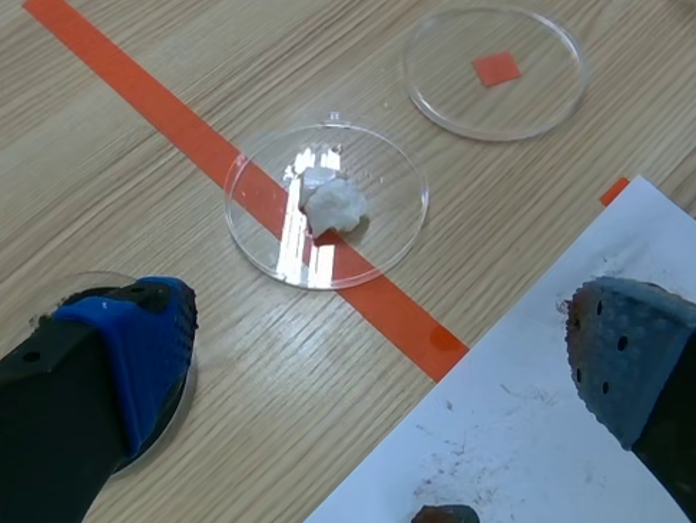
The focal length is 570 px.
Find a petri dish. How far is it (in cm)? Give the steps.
Location: (448, 45)
Edge pixels: (404, 73), (587, 73)
Span in the image = 587 - 404 = 183 px
True span ≈ 9.3 cm
Distance from the camera = focal length * true span / span in the image = 570 * 9.3 / 183 = 29.0 cm
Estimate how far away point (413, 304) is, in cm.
23.7
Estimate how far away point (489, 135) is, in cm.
27.2
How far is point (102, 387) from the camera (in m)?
0.092
